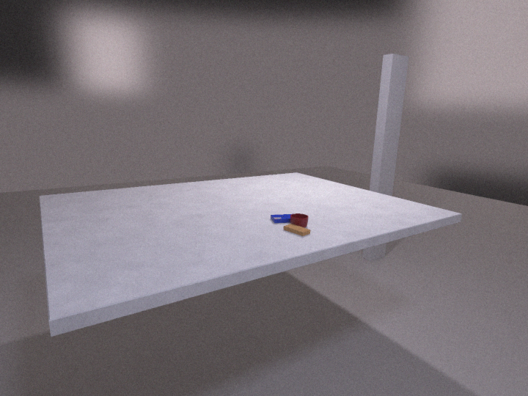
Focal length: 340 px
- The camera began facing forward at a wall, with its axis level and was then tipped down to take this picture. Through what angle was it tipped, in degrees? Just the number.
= 14
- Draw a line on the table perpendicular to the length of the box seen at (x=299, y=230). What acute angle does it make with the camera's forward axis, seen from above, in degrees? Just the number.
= 45
